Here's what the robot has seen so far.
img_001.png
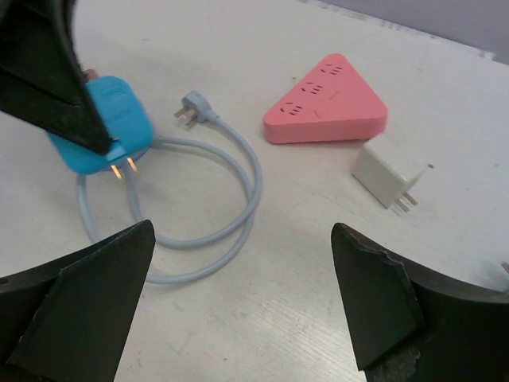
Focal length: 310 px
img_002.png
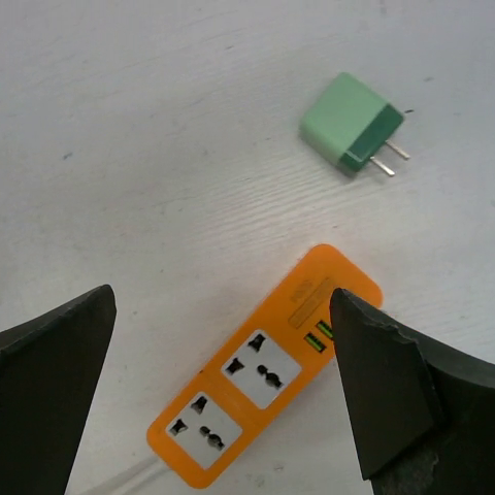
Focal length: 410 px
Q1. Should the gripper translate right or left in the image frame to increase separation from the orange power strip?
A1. Left

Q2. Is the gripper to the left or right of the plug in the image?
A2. Left

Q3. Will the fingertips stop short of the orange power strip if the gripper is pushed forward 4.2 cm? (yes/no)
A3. No

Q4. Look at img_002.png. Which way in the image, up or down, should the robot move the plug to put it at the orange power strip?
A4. Down

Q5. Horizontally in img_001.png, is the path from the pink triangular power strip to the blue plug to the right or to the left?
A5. Left

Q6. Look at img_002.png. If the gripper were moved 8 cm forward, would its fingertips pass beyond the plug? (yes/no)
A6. No

